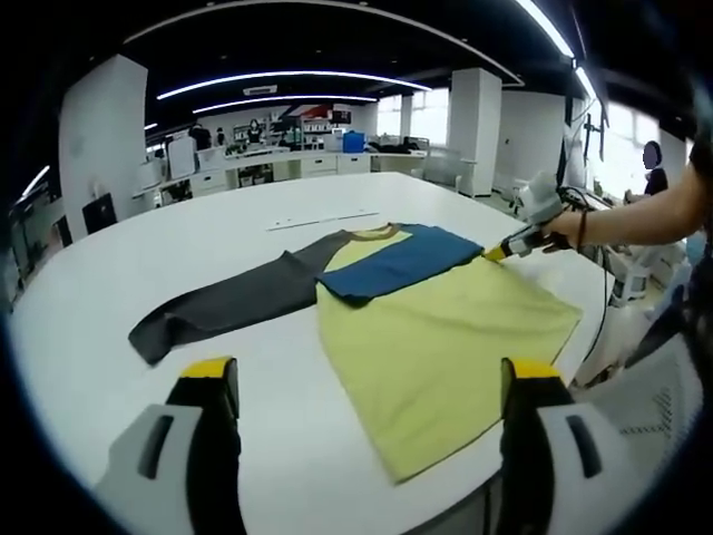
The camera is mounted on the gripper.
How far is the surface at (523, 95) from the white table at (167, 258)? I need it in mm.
I get 5928 millimetres.
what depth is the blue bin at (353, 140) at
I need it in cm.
The depth is 249.9 centimetres.
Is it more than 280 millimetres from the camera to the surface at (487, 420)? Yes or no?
no
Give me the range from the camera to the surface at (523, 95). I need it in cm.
Estimated at 323.1 centimetres.
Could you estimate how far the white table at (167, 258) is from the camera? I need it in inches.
Looks like 15.1 inches.
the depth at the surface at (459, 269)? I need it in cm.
About 38.2 centimetres.
